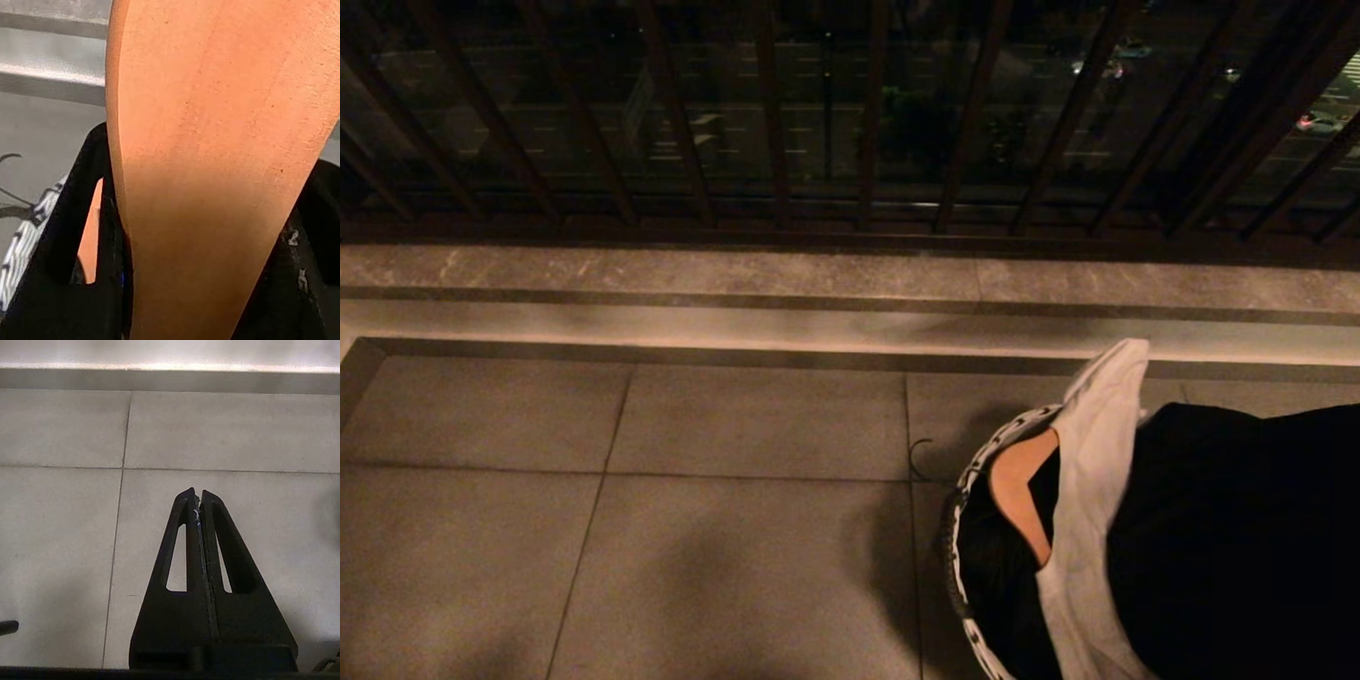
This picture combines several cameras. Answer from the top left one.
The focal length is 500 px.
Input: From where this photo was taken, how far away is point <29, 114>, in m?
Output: The depth is 0.989m.
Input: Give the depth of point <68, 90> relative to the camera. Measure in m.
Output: The camera is 0.958m from point <68, 90>.
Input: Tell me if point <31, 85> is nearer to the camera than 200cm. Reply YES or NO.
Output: YES
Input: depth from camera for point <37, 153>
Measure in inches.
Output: Roughly 37.6in from the viewpoint.
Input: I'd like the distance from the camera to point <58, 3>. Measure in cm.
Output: Close to 75.9cm.
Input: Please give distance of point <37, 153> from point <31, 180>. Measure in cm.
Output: Just about 5.7cm.
